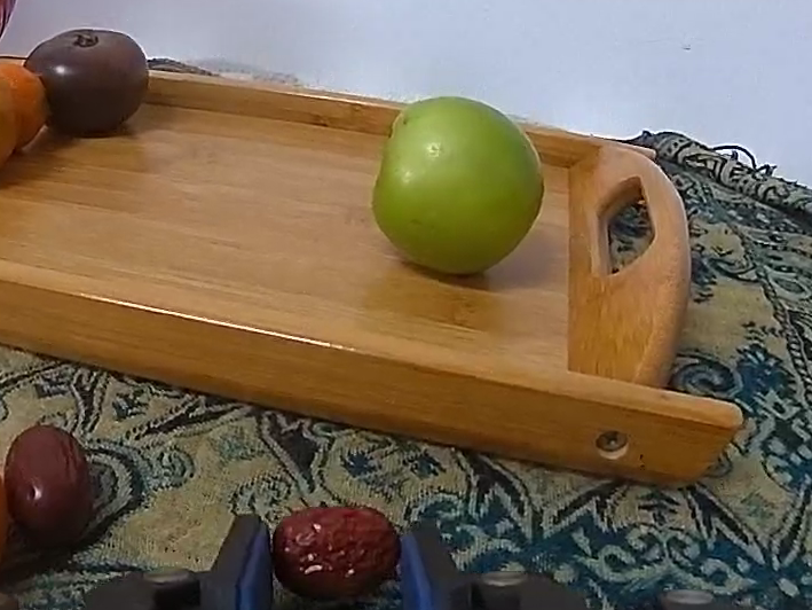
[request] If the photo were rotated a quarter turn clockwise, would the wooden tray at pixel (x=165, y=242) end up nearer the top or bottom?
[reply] top
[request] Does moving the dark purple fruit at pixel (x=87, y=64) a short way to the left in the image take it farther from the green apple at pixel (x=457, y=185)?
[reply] yes
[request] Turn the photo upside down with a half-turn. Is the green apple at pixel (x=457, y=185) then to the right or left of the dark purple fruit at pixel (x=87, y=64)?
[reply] left
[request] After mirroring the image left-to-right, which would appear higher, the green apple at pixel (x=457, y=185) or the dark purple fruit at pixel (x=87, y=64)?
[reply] the dark purple fruit
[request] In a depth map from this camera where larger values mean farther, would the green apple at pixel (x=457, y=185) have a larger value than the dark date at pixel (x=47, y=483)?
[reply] yes
